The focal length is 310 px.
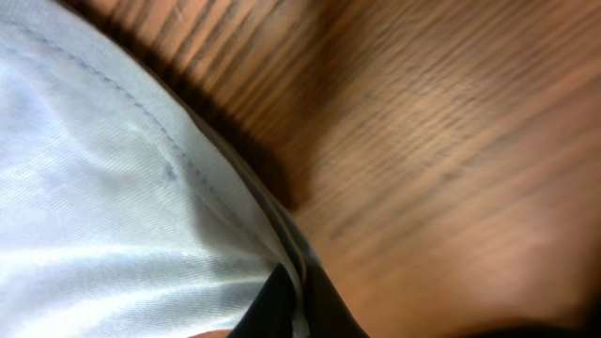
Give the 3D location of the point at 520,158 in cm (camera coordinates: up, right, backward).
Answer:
(0.3, 7.0, -9.4)

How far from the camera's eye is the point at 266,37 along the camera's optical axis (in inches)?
3.07

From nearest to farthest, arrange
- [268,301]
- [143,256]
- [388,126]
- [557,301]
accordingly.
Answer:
1. [268,301]
2. [388,126]
3. [143,256]
4. [557,301]

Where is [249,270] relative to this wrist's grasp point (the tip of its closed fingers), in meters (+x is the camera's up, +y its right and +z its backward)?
(0.000, -0.016, -0.009)

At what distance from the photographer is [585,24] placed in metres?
0.072

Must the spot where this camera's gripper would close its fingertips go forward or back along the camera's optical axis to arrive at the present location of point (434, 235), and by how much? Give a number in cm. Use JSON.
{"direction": "forward", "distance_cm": 2.2}

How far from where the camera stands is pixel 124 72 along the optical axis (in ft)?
0.257

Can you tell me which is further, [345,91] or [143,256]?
[143,256]

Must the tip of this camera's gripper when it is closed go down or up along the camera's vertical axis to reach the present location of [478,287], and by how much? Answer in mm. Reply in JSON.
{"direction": "down", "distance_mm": 18}

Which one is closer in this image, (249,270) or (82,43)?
(82,43)

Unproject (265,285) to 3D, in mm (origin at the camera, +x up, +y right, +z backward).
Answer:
(-29, -8, -76)

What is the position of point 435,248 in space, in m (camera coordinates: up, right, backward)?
(-0.032, 0.055, -0.121)

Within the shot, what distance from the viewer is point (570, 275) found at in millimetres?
125

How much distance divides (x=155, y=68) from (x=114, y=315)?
10.6cm

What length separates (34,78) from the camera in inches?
3.19

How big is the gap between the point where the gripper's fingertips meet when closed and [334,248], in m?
0.033

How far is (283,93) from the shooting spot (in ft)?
0.285

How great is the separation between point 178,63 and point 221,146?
2.6 centimetres

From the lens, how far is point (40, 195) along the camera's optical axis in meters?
0.100

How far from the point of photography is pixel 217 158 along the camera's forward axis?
0.090 metres

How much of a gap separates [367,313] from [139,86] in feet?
0.461

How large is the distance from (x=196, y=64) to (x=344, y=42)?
0.132ft

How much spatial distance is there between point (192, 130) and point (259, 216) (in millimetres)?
32

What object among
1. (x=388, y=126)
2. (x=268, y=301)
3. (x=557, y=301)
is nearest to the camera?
(x=268, y=301)

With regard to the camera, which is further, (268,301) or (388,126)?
(388,126)

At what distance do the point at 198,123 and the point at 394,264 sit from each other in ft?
0.315

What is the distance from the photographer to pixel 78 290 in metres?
0.123
